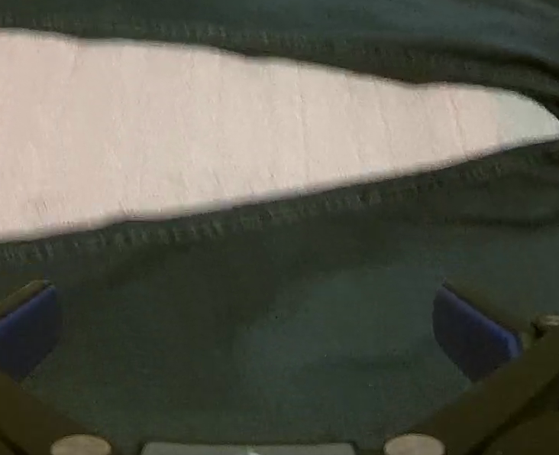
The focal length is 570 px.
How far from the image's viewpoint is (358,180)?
1.455ft

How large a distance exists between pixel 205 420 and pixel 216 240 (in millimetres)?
129

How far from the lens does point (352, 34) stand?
1.617 ft

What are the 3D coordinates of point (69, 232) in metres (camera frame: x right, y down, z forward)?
(-0.154, 0.006, 0.399)

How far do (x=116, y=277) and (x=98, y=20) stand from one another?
244mm

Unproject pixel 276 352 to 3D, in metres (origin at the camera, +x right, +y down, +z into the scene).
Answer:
(-0.002, 0.086, 0.386)

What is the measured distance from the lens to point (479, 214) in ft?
1.480

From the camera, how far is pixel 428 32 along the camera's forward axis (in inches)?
19.68

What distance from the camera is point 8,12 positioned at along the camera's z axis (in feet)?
1.545

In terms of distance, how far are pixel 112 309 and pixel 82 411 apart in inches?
2.97

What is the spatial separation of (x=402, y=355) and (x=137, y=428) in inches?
7.47

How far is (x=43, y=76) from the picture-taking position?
452mm

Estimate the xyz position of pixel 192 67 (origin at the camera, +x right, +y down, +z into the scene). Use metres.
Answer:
(-0.075, -0.137, 0.473)

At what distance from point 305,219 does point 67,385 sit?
21.0 cm

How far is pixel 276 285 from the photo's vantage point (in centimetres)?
40.5

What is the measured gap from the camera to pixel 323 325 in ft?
1.307

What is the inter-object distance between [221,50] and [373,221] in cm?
20.0

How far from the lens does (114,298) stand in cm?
38.6
